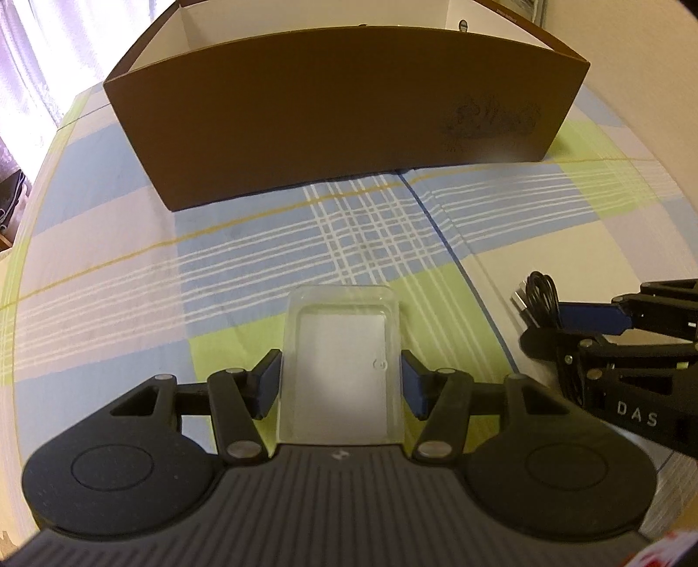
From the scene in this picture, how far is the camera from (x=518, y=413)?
6.8 centimetres

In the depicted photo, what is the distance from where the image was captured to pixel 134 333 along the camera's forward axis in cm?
17.6

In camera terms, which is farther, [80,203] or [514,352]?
[80,203]

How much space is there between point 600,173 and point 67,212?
1.817ft

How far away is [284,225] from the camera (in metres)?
0.218

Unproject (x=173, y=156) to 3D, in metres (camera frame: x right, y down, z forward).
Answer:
(-0.108, -0.078, 0.179)

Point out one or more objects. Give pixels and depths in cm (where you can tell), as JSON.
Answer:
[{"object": "clear plastic case", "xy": [343, 367]}, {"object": "brown open-topped cardboard box", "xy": [340, 127], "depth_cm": 19.4}, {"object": "cable", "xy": [541, 297]}]

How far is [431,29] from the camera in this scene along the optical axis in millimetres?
139

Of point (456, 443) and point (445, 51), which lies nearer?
point (456, 443)

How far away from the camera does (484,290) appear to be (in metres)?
0.197

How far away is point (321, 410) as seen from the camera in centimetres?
14.4

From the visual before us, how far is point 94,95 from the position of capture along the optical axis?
1.114 feet

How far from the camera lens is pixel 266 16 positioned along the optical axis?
285 mm

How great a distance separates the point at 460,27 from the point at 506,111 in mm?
218

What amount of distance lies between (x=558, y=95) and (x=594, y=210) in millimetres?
116

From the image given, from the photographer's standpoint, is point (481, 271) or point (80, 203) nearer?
point (481, 271)

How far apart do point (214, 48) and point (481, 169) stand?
22.3cm

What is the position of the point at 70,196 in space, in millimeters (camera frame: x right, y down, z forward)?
(-270, -81, 234)
